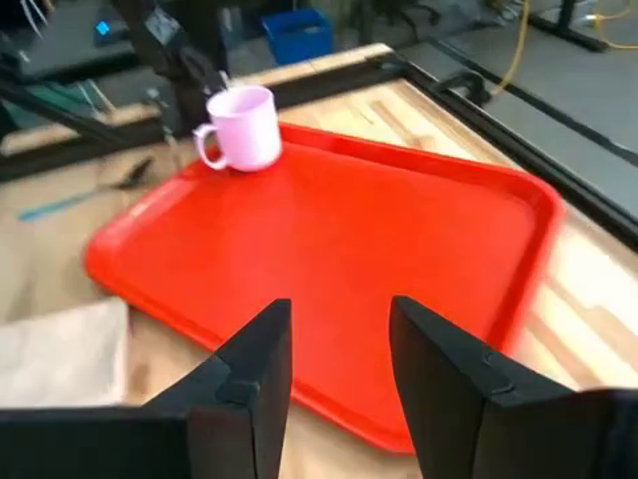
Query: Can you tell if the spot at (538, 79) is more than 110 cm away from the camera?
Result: yep
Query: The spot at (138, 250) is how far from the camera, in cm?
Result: I'd estimate 49 cm.
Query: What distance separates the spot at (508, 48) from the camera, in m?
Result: The spot at (508, 48) sits about 2.91 m away.
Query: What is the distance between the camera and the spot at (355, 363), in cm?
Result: It's 36 cm away.
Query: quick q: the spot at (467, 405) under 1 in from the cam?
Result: nope
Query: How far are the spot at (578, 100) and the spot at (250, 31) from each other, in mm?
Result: I get 2246 mm.
